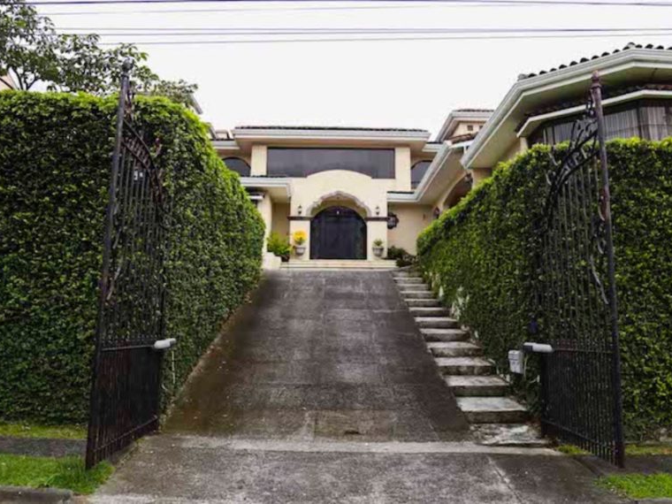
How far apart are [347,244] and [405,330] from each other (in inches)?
418

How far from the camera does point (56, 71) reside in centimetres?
1006

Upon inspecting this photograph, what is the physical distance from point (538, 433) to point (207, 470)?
325cm

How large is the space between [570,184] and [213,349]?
16.6ft

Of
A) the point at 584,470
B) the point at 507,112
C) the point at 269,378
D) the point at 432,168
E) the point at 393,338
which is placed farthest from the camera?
the point at 432,168

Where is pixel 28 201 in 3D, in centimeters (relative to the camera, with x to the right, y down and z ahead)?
(-314, -52, 510)

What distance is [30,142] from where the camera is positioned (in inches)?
203

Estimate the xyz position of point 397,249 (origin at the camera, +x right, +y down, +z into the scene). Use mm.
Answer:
(2225, -80, 18043)

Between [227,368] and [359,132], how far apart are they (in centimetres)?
1549

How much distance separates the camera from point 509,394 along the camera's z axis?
597 cm

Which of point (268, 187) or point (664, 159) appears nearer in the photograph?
point (664, 159)

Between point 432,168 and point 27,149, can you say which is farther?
point 432,168

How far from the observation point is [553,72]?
27.7ft

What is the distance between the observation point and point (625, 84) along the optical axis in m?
8.30

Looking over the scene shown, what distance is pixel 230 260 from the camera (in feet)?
26.4

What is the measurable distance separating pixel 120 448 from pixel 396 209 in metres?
16.3

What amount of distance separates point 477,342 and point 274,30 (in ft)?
22.4

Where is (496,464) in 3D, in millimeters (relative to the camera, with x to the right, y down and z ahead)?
(1371, 1816, 4255)

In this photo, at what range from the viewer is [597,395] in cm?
418

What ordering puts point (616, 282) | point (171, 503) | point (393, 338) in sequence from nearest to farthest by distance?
point (171, 503) → point (616, 282) → point (393, 338)

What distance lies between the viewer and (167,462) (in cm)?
415

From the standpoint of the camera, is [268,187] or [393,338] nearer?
[393,338]

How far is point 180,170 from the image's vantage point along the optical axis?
5.53 meters
